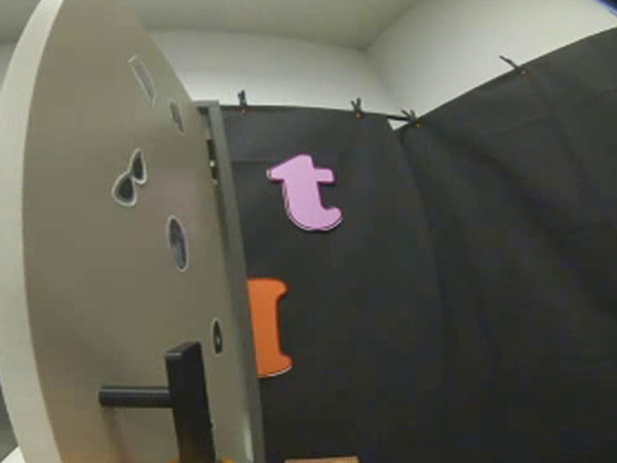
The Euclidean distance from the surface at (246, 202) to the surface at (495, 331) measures 77 centimeters.
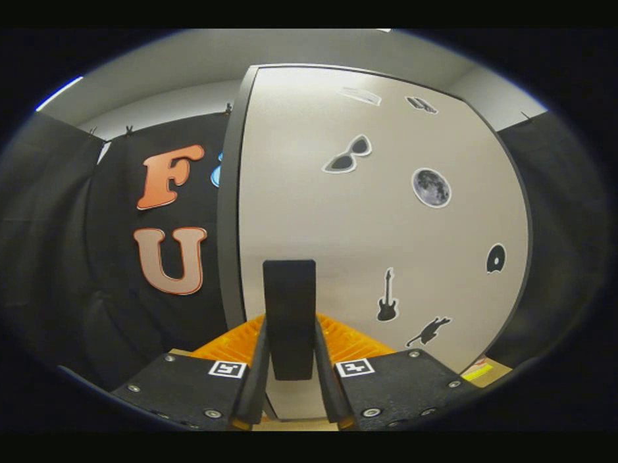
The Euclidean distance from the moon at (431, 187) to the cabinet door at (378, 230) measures 8 centimeters.
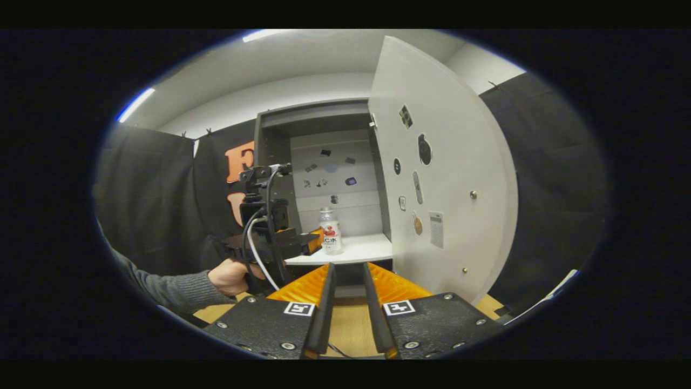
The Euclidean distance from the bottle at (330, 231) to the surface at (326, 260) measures 13 centimeters.
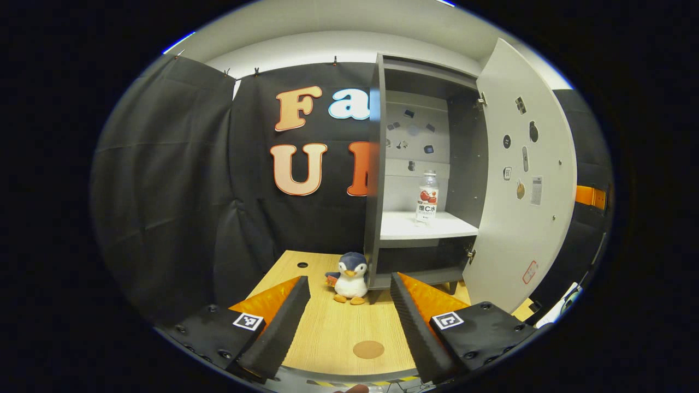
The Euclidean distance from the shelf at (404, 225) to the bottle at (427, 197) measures 13 centimeters.
